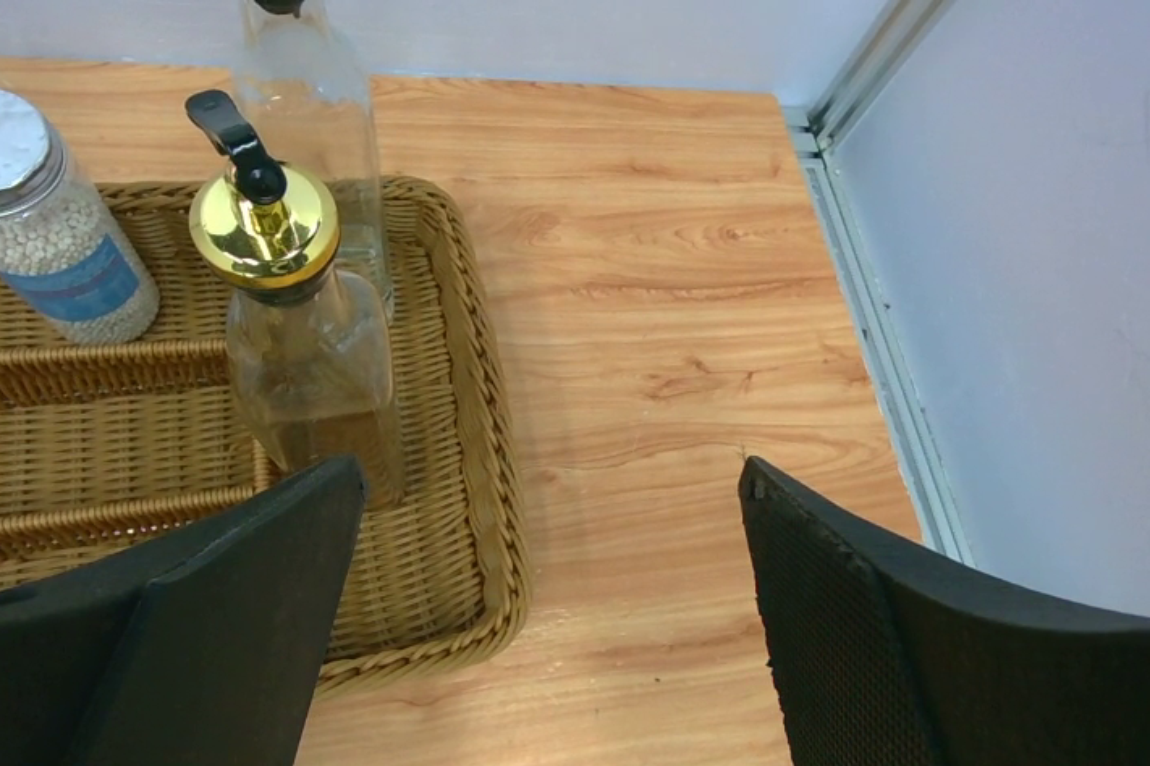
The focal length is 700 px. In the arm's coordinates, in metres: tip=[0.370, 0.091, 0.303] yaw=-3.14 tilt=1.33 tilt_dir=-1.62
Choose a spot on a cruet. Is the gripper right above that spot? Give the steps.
Cruet: pixel (296, 324)
Where the gripper would land: (467, 628)
Error right in the image ≈ -0.067 m
Error up in the image ≈ 0.055 m
Image right, in the arm's axes = (cos(yaw), sin(yaw)) = (cos(-3.14), sin(-3.14)) = (-1.000, -0.002)
Image up, in the arm's axes = (-sin(yaw), cos(yaw)) = (0.002, -1.000)
Move = error right × image right + error up × image up = -0.067 × (-1.000, -0.002) + 0.055 × (0.002, -1.000) = (0.067, -0.055) m
Goal = tip + move = (0.370, 0.091) + (0.067, -0.055) = (0.437, 0.036) m
Distance to move = √(0.067² + (-0.055)²) = 0.087 m
Lined up (within 0.02 m)? 0.087 ≥ 0.02, so no
